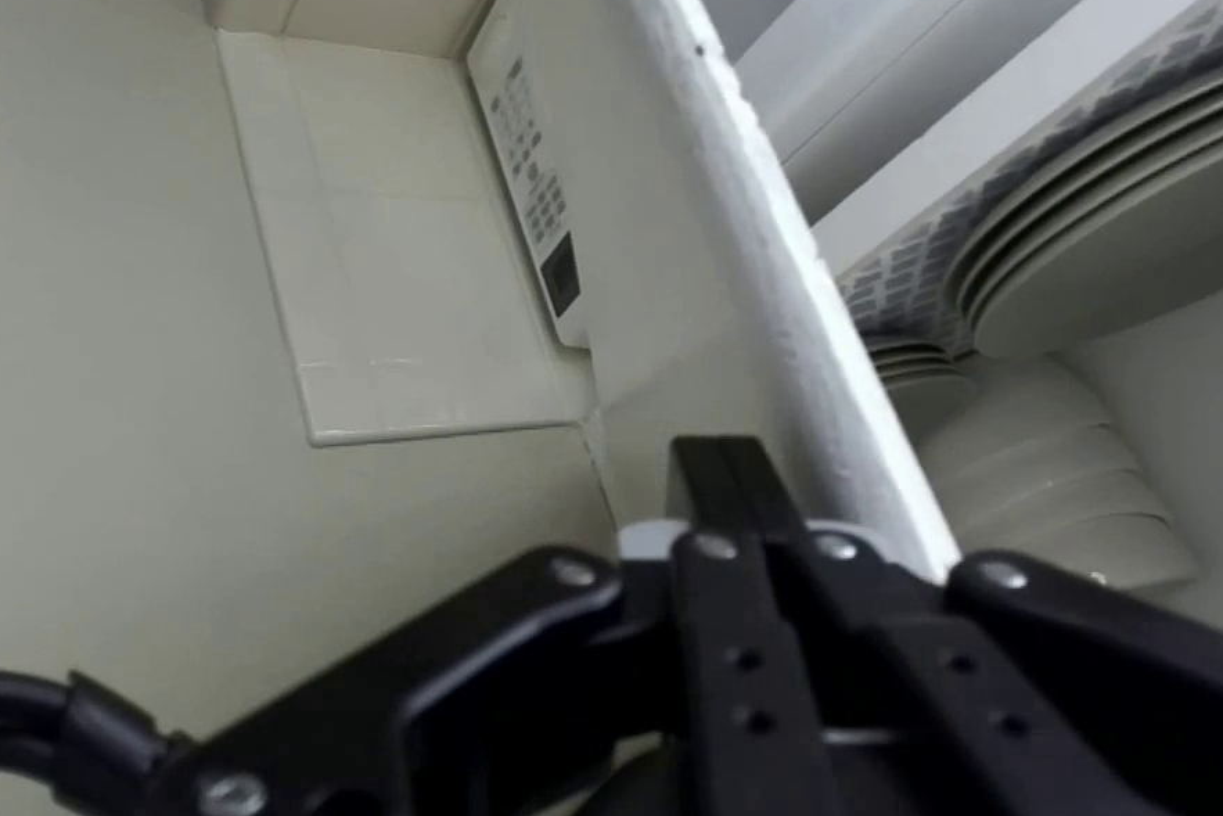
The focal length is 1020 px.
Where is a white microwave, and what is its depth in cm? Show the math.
Location: (528, 162)
Edge pixels: (493, 6), (555, 335)
Size in the image = √((555 - 493)² + (335 - 6)²) = 335 px
Actual size ≈ 28.2 cm
Depth = focal length × actual size / size in the image = 1020 × 28.2 / 335 = 85.9 cm
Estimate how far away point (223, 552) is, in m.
0.612
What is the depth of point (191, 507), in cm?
61.4
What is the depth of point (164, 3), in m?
0.779
